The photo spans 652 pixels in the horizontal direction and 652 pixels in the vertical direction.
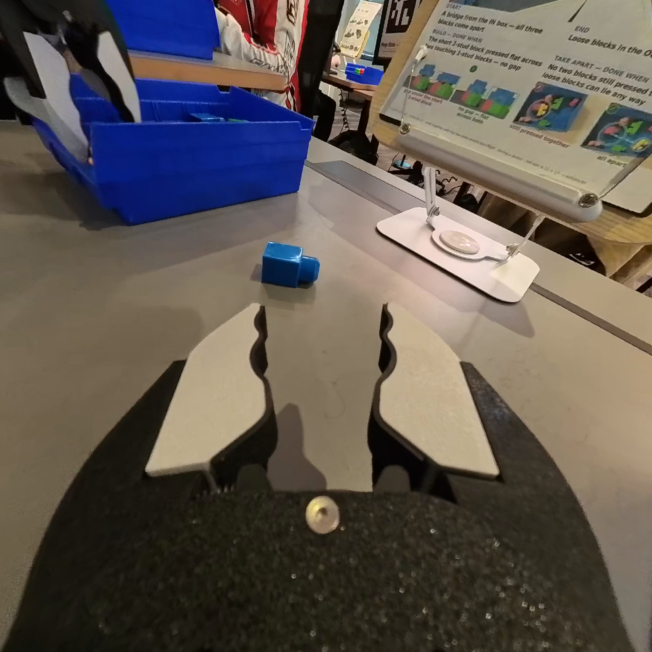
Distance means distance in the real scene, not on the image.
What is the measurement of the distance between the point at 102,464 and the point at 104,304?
228 millimetres

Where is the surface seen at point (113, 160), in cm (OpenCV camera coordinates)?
(-20.4, -16.0, 26.3)

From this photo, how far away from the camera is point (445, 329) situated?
0.291m

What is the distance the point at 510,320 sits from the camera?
1.059ft

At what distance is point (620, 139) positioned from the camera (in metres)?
0.234

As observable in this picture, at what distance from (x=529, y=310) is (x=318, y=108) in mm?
2940

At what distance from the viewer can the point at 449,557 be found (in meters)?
0.044

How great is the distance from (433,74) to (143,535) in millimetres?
434

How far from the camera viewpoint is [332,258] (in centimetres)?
34.6

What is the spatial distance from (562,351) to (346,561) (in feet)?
1.176

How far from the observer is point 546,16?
0.253 m

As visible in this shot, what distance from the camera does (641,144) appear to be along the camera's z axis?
0.749 ft

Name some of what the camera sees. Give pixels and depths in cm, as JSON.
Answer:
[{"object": "white stand", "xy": [458, 247], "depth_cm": 40.3}, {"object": "grey table", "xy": [106, 317], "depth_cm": 22.6}, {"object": "bin", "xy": [197, 169], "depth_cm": 32.5}, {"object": "instruction card", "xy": [529, 77], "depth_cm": 26.2}, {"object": "blue one-stud block", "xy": [287, 265], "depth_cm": 27.4}]

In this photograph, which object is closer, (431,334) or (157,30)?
(431,334)

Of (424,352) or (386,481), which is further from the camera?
(424,352)

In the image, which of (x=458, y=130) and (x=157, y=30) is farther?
(x=157, y=30)

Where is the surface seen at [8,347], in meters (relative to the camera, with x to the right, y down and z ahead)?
(-0.224, 0.015, 0.193)

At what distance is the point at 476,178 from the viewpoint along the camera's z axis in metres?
0.287
